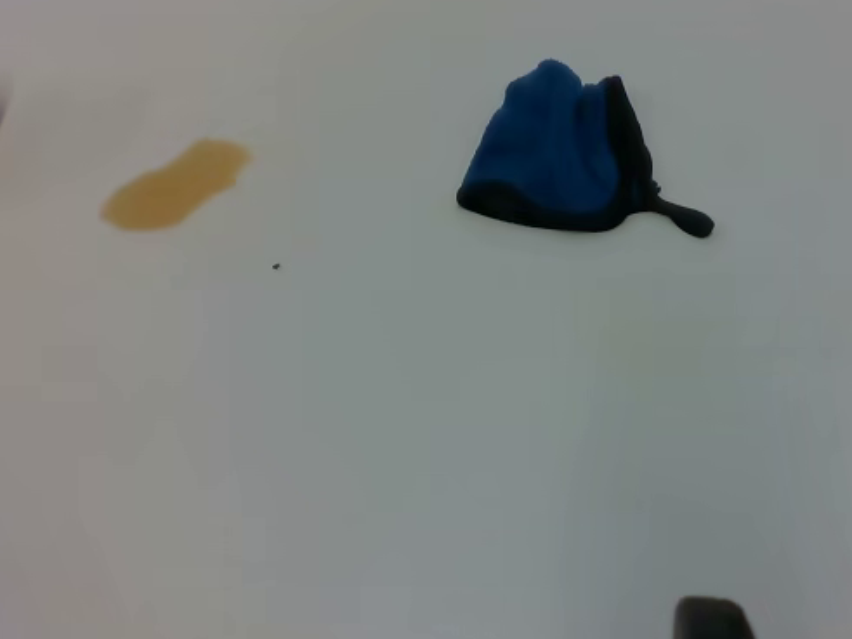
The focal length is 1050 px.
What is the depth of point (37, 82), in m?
0.680
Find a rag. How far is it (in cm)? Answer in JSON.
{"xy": [552, 158], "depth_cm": 62.3}
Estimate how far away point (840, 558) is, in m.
0.502
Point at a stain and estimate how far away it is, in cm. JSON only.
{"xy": [174, 184], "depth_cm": 63.3}
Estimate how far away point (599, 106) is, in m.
0.641
